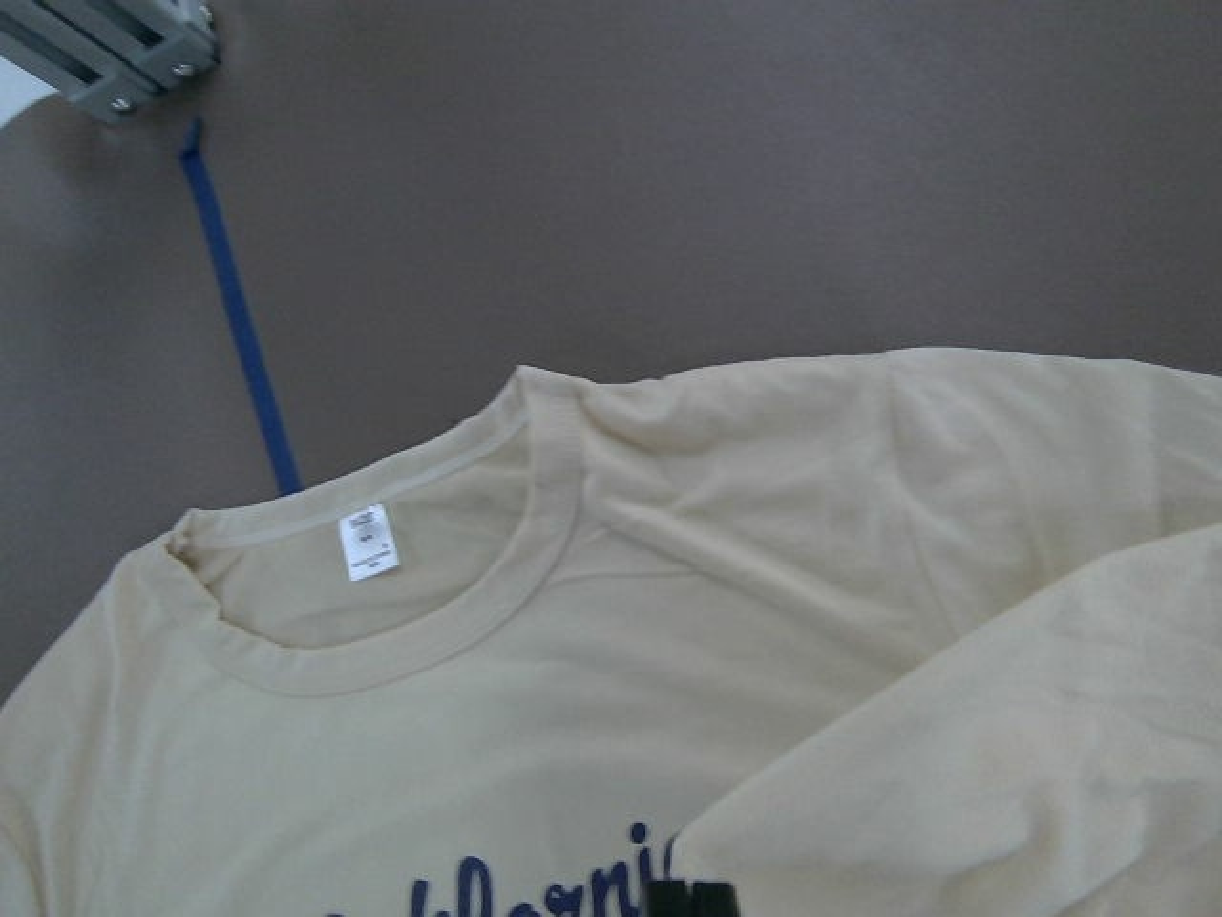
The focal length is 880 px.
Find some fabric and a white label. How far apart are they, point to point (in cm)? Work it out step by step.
Fabric: pixel (850, 635), depth ≈ 28.2 cm
White label: pixel (367, 539), depth ≈ 34.1 cm
Difference in the image plane ≈ 17.2 cm
Depth difference = 34.1 - 28.2 = 5.9 cm
Straight-line distance = √(difference in the image plane² + depth difference²) = √(17.2² + 5.9²) = 18.2 cm
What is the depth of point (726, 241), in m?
0.32
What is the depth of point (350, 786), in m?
0.33
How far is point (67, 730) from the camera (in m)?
0.36
